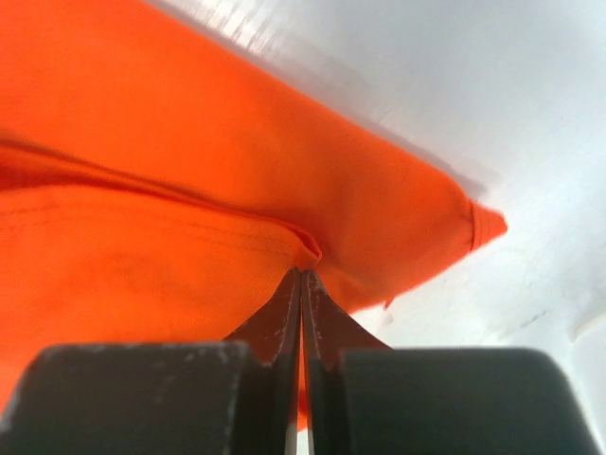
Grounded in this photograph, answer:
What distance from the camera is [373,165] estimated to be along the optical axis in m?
0.133

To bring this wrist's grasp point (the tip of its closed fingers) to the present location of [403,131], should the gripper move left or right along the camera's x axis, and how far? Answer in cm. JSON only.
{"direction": "right", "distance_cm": 3.7}

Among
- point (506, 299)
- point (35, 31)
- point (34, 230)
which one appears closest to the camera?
point (35, 31)

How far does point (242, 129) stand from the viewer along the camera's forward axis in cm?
12.4

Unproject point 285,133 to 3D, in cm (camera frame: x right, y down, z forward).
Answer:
(-0.6, -3.4, 12.6)

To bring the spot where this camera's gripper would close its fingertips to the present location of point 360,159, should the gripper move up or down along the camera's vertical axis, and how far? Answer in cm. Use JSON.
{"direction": "up", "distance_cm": 4.3}

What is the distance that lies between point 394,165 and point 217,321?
3.88 inches

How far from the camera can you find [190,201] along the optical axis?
0.136 m

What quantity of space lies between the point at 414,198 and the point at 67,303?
145 mm

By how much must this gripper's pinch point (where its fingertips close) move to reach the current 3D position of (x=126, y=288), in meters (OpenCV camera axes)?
(-0.072, 0.005, 0.001)

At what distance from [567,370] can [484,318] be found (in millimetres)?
69

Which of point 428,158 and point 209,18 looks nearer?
point 209,18

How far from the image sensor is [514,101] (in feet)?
0.413

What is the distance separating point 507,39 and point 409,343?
5.42 inches

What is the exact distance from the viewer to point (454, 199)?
140mm

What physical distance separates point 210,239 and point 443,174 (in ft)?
0.300

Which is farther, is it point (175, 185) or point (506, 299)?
point (506, 299)

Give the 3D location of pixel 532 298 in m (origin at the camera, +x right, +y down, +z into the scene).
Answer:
(0.108, 0.031, 0.173)

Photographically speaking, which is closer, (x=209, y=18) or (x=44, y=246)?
(x=209, y=18)

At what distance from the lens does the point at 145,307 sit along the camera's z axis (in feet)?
0.510

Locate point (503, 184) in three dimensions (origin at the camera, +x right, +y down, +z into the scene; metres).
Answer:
(0.077, -0.019, 0.142)

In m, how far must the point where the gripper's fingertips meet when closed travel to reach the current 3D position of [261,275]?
0.016

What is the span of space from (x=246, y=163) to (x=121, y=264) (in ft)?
0.217

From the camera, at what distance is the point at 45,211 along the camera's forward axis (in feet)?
0.434

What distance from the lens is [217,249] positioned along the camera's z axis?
146mm

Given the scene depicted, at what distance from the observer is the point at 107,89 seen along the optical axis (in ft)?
0.382

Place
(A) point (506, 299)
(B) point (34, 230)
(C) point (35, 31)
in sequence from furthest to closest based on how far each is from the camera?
(A) point (506, 299) → (B) point (34, 230) → (C) point (35, 31)
